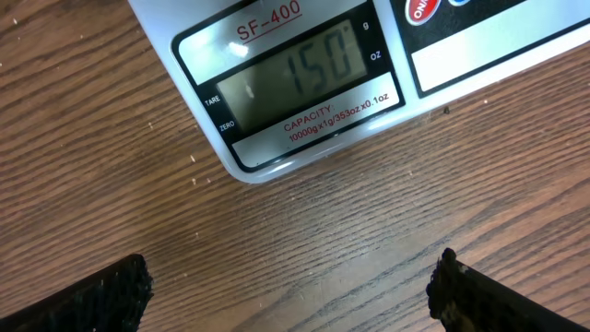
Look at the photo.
Along the gripper's own axes, the scale at x=301, y=74 is offset from the fingertips by 0.003 m to the right, 0.055 m up and 0.041 m forward.
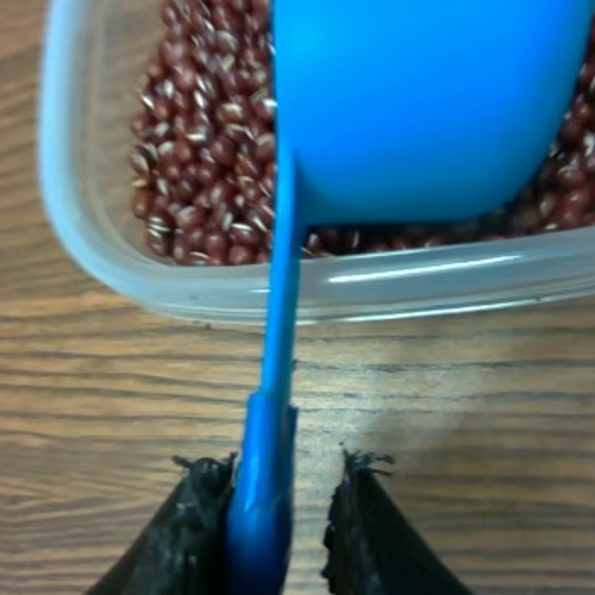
Along the gripper's own axes, the small blue plastic scoop at x=426, y=72 is offset from the fingertips by 0.021 m to the right, 0.066 m up and 0.021 m forward.
